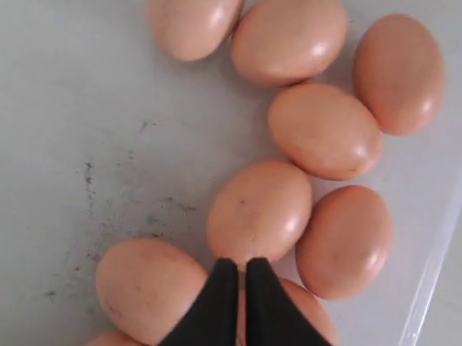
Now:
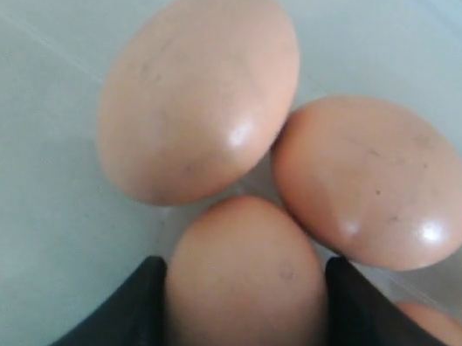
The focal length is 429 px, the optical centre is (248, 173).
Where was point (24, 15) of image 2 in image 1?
out of view
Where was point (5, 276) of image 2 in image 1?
[91, 77]
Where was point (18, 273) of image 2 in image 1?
[97, 75]
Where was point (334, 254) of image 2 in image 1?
on the gripper
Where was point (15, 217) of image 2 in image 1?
[87, 46]
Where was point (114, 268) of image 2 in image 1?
[146, 65]
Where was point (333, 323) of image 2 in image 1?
on the gripper
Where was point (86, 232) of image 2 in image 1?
[126, 48]
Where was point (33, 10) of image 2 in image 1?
out of view
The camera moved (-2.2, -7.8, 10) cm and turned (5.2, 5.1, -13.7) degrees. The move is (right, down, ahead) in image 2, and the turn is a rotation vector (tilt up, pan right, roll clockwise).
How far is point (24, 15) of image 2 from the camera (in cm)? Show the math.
Match in image 1: out of view, so can't triangulate
Estimated depth ~ 12.5 cm
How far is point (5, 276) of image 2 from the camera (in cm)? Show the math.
Match in image 1: (91, 77)
Lens distortion: small
Corrected for the turn = (91, 77) rotated by (-5.2, -5.1, 13.7) degrees = (74, 75)
Disparity in y = 75 - 276 = -201 px
Pixels from centre = 75 - 173 = -98 px
Depth = (focal length * move down - pixels from centre * move ahead) / disparity = (429 * (-7.8) - (-98) * 10) / (-201) = (-3346.2 - (-980)) / (-201) = -2366.2 / (-201) = 11.8 cm
